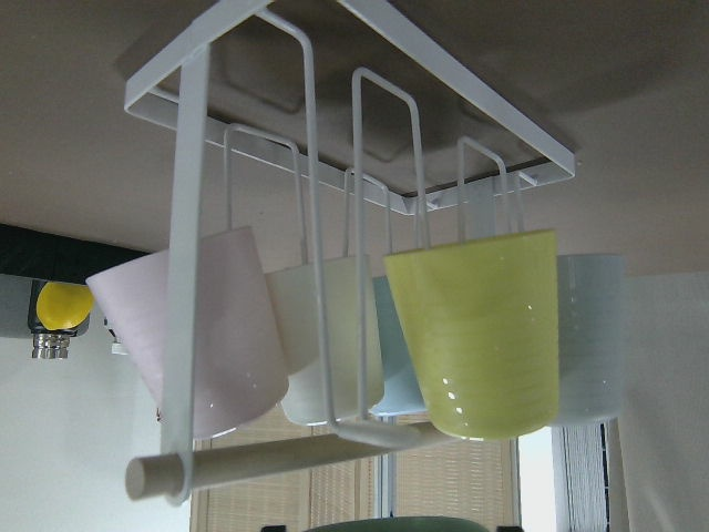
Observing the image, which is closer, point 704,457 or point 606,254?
point 606,254

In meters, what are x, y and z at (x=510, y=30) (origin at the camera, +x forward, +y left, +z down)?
(0.206, -0.062, -0.095)

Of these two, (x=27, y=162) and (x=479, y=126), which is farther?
(x=27, y=162)

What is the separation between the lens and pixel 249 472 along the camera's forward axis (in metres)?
0.188

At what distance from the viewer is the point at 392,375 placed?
30.4cm

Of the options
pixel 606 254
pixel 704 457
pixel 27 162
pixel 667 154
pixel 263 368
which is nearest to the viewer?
pixel 263 368

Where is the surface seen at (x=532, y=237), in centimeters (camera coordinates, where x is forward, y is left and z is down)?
(19.9, -6.8, -1.2)

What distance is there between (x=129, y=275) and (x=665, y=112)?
0.274 metres

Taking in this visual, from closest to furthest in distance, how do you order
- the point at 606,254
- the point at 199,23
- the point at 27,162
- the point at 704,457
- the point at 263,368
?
the point at 199,23, the point at 263,368, the point at 606,254, the point at 27,162, the point at 704,457

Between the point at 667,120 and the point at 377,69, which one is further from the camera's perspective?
the point at 667,120

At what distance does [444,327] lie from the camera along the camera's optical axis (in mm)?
205

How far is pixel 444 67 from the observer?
21.6 cm

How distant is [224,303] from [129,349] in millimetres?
49

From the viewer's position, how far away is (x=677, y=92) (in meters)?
0.250

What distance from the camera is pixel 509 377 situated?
7.94 inches

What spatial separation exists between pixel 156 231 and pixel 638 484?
1.214 metres

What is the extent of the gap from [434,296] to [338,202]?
0.232 meters

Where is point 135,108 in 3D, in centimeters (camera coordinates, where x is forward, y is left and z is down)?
(24.8, 10.6, -7.8)

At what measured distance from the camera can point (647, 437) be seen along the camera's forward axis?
1.187 meters

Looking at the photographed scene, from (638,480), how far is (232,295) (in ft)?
4.256

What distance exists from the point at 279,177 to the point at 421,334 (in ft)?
0.651

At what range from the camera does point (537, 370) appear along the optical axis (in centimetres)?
20.4

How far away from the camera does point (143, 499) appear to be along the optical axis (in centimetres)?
16.1
